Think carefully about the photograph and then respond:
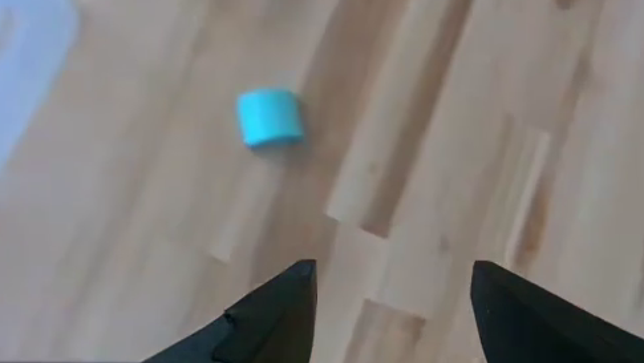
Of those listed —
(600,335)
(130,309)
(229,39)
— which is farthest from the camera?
(229,39)

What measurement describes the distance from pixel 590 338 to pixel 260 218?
22.4cm

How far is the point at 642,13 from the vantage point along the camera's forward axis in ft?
1.040

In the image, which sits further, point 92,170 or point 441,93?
point 441,93

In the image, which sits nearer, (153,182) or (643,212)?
(153,182)

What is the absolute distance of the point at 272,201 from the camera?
0.898 feet

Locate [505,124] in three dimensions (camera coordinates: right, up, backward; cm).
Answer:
(13.0, 4.0, -29.5)

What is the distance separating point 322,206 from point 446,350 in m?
0.126

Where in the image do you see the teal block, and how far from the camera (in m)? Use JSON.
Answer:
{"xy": [268, 116], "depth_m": 0.265}

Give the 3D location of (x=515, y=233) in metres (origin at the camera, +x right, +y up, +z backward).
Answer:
(0.135, -0.036, -0.286)

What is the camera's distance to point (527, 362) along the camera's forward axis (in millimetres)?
75

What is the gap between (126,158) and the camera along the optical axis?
0.269m

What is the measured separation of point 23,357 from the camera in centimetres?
25.0

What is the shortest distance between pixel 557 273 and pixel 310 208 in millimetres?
180

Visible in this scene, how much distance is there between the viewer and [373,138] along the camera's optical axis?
0.285 m

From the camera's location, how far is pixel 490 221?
286mm

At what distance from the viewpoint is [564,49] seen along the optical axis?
0.307 meters

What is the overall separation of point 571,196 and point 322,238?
18.2cm
